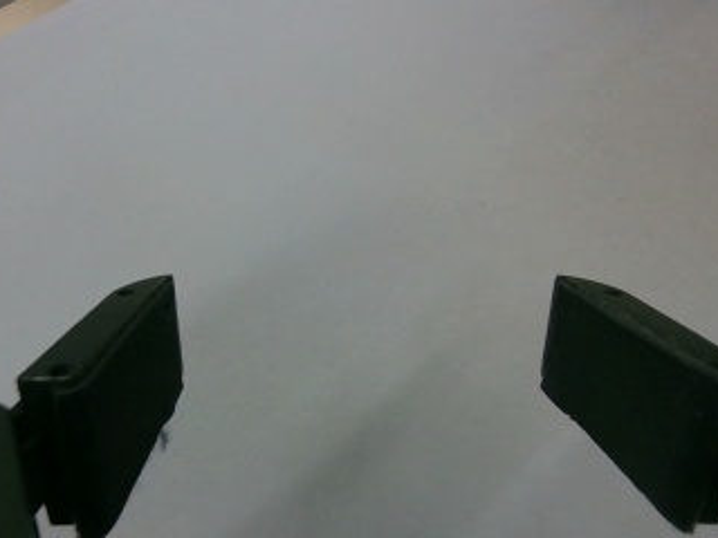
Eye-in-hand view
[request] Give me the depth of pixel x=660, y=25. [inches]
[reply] Roughly 9.9 inches.
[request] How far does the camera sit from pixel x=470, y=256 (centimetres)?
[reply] Roughly 18.8 centimetres.
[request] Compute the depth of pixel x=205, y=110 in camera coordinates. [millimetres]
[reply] Roughly 250 millimetres.
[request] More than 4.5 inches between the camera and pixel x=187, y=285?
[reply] Yes.
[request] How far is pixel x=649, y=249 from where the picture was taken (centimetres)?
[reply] Roughly 18.3 centimetres.
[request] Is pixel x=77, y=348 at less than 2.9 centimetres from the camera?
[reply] No.
